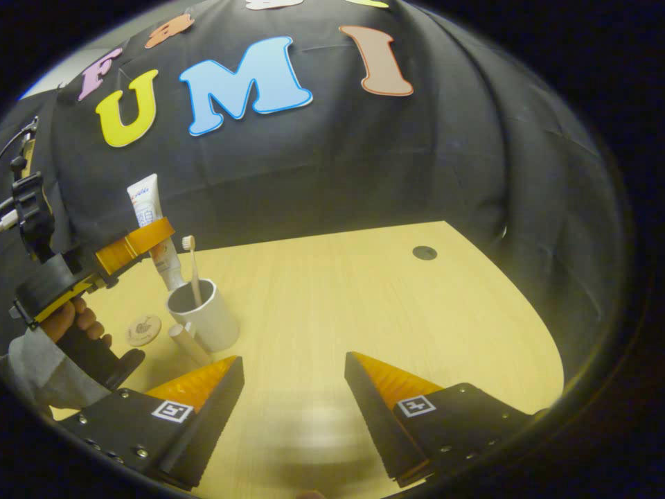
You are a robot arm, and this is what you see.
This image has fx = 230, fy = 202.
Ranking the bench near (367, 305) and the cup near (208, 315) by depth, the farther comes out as the bench.
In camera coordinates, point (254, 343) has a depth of 28.1cm.
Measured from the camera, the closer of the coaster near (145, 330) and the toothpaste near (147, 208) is the toothpaste.
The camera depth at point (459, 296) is 32.9cm.
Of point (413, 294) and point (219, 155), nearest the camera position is point (413, 294).
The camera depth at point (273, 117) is 44.5cm.
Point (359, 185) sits 54.3cm from the camera.
